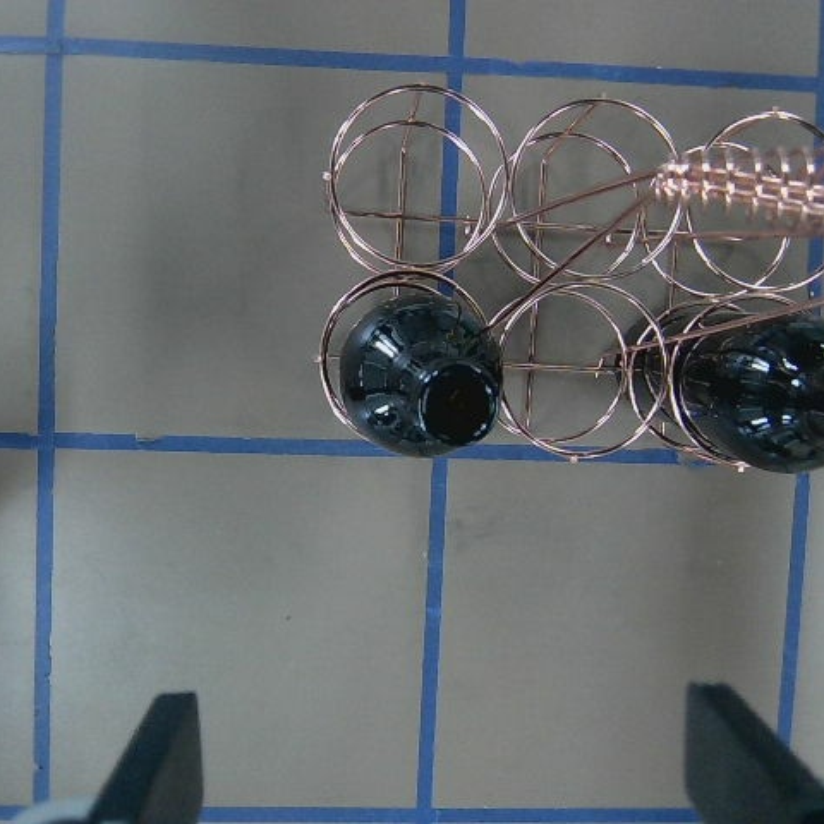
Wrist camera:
Q: lateral offset of the wine bottle at column 395, row 351 from the end effector's fingertips. (in cm) Tell me briefly.
Answer:
For the wine bottle at column 395, row 351: 0.5 cm to the left.
How far is the wine bottle at column 395, row 351 beyond where the jaws currently end, along the gripper axis (cm)? Tell me briefly.
Answer:
Estimated 16.8 cm.
Up or down in the image to point at the wine bottle at column 395, row 351? Tell me briefly.
Answer:
Move up in the image.
